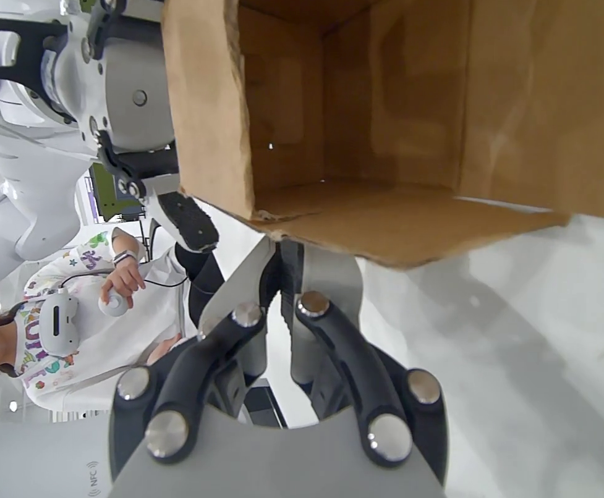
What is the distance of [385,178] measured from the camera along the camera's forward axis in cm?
13.3

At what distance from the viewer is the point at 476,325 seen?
0.11m

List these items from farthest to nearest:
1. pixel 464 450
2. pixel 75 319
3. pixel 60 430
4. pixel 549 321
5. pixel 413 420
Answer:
pixel 75 319 > pixel 60 430 > pixel 464 450 > pixel 549 321 > pixel 413 420

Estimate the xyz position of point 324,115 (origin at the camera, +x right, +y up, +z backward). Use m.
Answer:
(0.012, 0.074, -0.157)

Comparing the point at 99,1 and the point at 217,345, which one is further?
the point at 99,1

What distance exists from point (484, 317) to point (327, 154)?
0.357ft

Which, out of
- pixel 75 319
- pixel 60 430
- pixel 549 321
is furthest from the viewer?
pixel 75 319

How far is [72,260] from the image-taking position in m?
0.80

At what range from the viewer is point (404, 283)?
0.450ft

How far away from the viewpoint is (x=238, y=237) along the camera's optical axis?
339 millimetres

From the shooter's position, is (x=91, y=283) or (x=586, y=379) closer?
(x=586, y=379)

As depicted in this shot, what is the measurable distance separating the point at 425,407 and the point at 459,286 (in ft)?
0.19

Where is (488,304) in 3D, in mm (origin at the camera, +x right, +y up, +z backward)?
(66, -19, -104)

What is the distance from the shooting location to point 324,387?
0.278 feet

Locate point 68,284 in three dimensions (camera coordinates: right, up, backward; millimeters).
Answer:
(-632, -96, -758)

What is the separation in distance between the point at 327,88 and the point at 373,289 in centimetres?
11.0

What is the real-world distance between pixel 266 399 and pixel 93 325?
49.1 centimetres

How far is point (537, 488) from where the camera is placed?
3.96 inches

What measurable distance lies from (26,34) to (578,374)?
11.59 inches

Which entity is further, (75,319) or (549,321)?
(75,319)

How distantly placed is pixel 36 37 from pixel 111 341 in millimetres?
788

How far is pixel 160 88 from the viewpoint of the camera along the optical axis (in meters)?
0.15

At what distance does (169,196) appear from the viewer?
0.16 m
